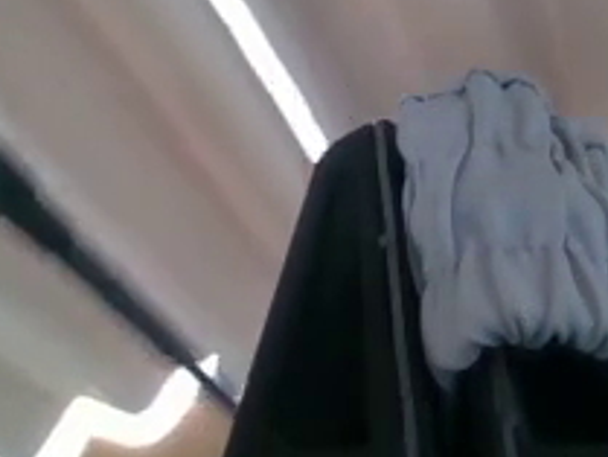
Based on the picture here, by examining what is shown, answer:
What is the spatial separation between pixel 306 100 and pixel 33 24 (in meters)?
0.27

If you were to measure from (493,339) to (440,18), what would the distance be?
82.2cm

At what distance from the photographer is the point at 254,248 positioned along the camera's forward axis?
115.1 cm

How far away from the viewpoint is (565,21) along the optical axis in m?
0.92

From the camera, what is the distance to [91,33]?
0.83 meters

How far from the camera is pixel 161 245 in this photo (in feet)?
3.53

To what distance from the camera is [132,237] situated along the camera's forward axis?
1044 mm

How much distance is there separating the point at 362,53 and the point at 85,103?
26.3 centimetres

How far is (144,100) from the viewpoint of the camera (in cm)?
91.1

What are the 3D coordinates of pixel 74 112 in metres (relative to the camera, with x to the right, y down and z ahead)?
(-0.215, -0.110, 0.895)

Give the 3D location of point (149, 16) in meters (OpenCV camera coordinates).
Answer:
(-0.133, -0.184, 0.822)

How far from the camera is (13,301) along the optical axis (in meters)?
1.10

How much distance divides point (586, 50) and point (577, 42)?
0.02m

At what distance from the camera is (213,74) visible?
2.912ft

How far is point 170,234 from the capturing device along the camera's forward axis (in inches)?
42.33

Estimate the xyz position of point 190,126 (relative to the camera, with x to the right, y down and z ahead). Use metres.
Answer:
(-0.113, -0.102, 0.949)
